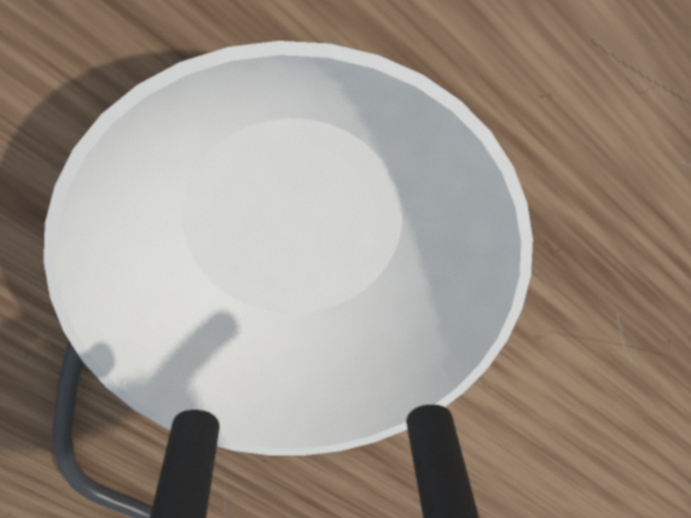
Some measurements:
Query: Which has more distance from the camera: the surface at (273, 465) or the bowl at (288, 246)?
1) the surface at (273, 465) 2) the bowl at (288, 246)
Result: 1
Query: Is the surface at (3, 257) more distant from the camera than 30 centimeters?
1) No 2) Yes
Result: 1
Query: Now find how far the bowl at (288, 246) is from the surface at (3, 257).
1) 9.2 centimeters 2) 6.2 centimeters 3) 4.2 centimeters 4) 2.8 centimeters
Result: 1
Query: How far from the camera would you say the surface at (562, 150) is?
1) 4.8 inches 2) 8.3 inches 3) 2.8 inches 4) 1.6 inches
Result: 2
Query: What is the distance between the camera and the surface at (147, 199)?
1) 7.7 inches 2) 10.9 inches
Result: 1
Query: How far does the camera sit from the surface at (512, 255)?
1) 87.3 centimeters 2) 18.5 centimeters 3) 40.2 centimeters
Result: 2
